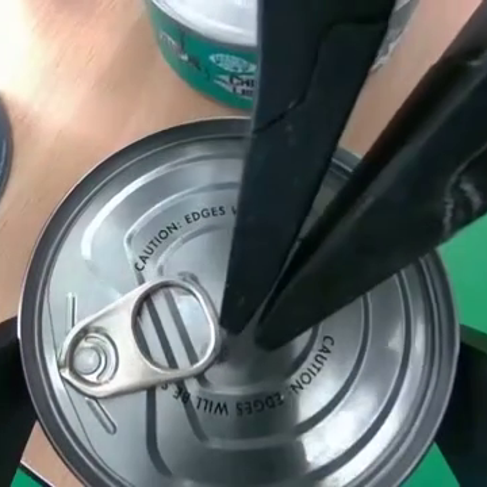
The camera is separated from the silver tin located at (238, 365) by eight centimetres.
